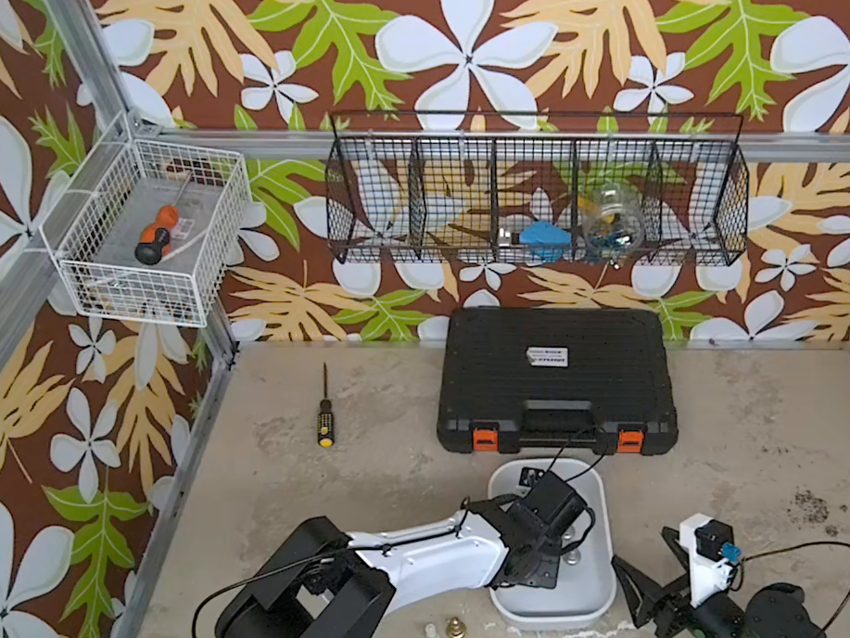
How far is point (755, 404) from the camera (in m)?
1.148
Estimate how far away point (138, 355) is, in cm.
99.9
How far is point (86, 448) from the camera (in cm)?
87.3
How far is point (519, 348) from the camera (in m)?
1.132
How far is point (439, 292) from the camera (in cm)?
118.3
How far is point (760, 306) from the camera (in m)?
1.200
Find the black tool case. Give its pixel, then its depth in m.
(530, 378), 1.104 m
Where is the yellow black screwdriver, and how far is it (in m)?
(325, 413), 1.112 m
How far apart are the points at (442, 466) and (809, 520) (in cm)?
56.0
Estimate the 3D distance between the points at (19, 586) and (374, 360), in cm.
62.3
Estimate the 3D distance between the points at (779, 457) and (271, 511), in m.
0.796
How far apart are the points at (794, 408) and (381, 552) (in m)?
0.852
